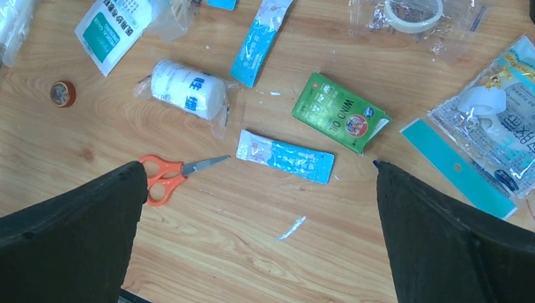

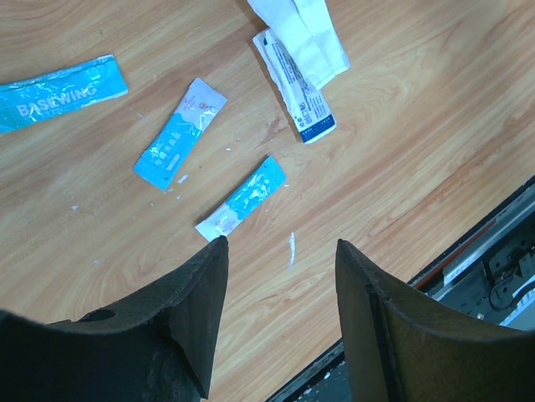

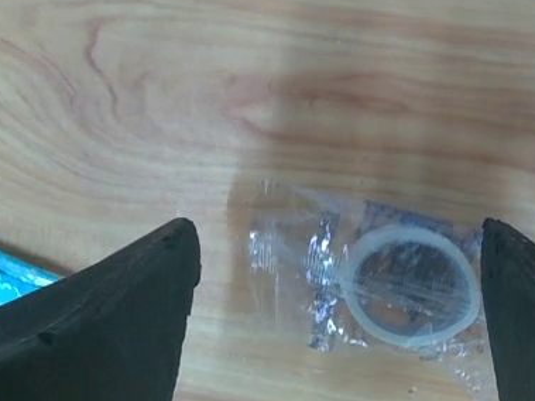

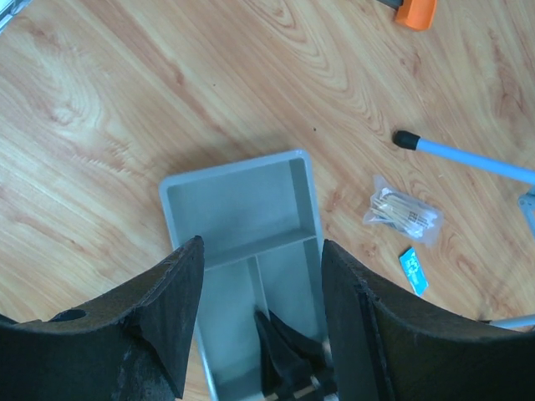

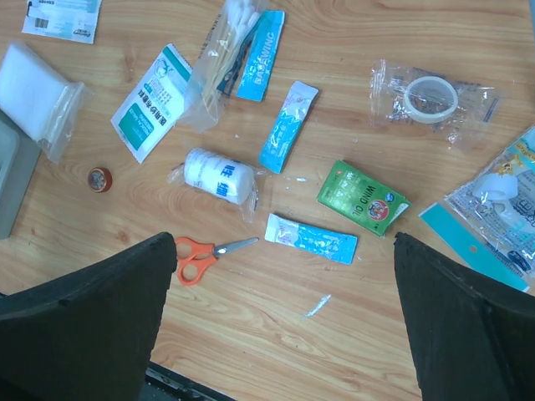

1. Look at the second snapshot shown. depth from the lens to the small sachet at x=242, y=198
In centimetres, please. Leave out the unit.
26.9
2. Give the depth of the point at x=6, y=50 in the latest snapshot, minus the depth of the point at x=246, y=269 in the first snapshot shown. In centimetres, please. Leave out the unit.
11.0
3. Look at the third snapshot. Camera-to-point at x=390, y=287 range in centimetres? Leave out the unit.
16.9
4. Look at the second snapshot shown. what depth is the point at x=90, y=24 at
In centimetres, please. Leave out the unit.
21.5
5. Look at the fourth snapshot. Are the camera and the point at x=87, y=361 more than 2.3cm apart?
yes
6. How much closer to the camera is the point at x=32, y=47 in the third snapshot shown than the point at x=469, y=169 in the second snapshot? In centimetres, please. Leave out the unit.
16.6
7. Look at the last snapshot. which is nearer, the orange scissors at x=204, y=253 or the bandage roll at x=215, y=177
bandage roll
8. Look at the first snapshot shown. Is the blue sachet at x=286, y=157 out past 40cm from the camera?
no
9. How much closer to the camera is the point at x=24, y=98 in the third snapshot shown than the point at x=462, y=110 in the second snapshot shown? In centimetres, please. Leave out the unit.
14.1
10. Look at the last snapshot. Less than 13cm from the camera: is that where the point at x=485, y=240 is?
no
